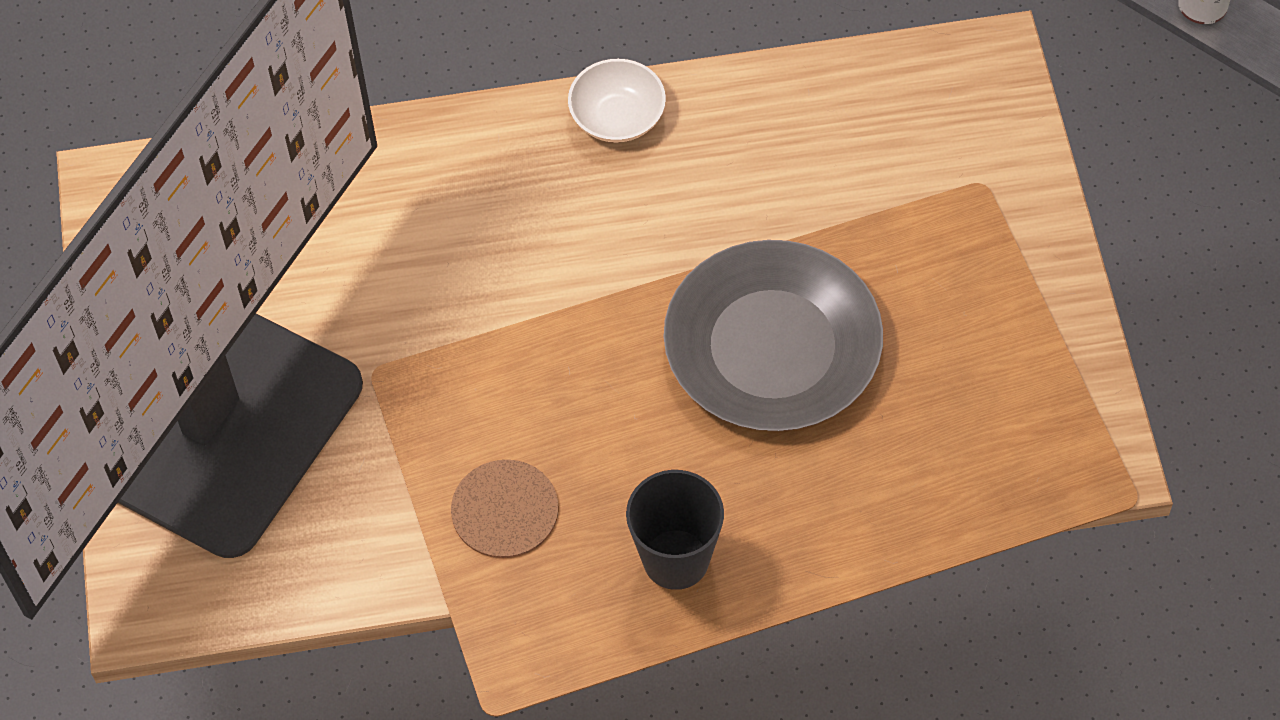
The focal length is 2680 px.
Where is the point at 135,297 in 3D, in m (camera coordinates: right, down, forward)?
(-0.399, -0.049, 2.120)

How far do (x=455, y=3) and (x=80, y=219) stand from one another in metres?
1.16

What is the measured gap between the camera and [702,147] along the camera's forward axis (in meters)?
2.56

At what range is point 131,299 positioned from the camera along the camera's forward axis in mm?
2115

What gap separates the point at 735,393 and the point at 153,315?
54.6 centimetres

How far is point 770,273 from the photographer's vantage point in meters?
2.47

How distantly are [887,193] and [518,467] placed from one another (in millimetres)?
447

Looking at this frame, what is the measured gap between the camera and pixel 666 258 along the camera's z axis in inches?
98.36

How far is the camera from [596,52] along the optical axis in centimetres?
356.4

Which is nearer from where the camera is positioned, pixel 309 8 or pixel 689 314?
pixel 309 8

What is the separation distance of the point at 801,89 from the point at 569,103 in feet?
0.74

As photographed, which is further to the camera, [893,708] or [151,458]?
[893,708]

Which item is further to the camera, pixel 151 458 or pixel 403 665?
pixel 403 665

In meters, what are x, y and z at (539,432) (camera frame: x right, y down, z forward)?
(-0.090, 0.065, 2.410)

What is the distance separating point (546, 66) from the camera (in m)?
3.56

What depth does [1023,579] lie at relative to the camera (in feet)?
10.44

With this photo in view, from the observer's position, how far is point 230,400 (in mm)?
2408
